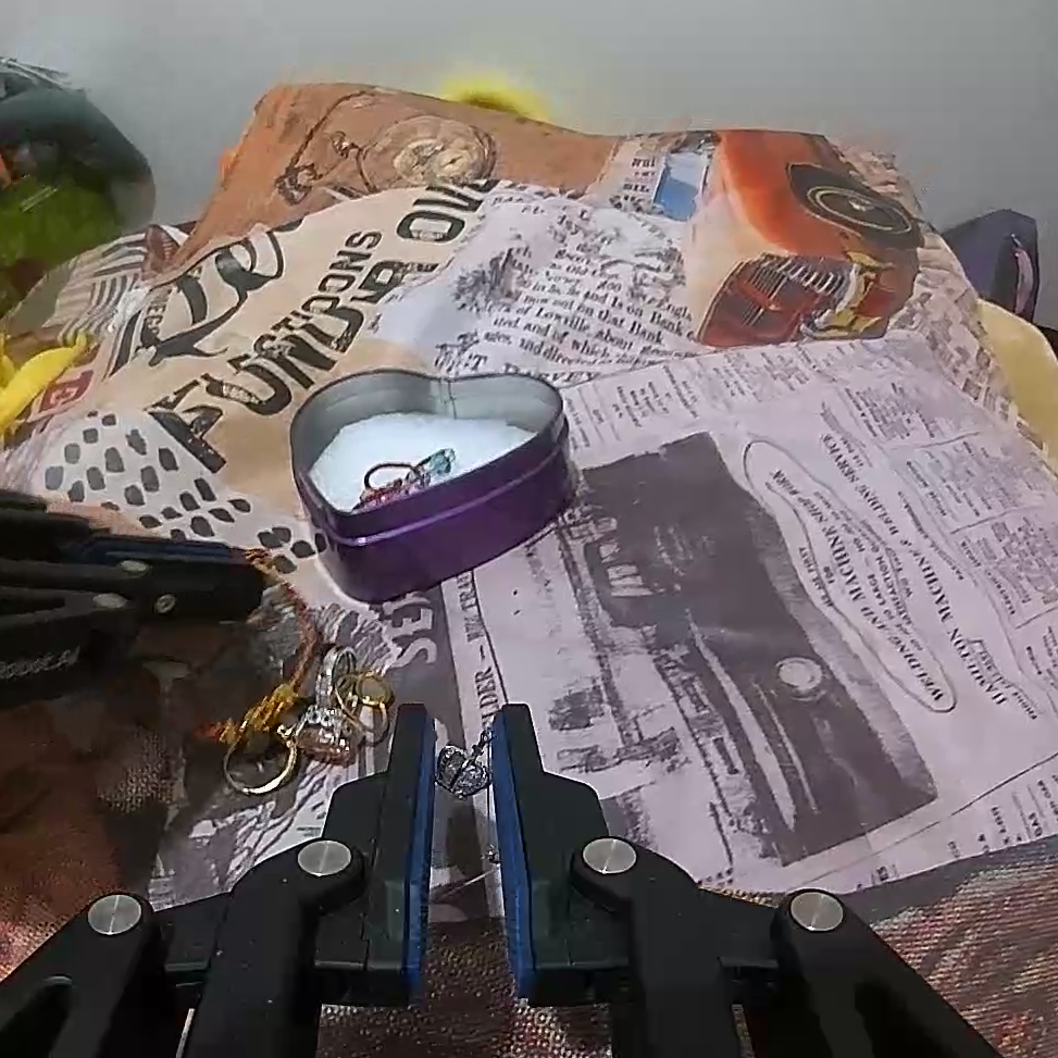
Camera-to-purple heart-shaped tin at (396, 547) range?
[A] 20.0 centimetres [B] 13.4 centimetres [C] 9.0 centimetres [D] 6.0 centimetres
[A] 20.0 centimetres
Test: the purple heart-shaped tin at (396, 547) width greater than 12 centimetres?
[A] Yes [B] No
[B] No
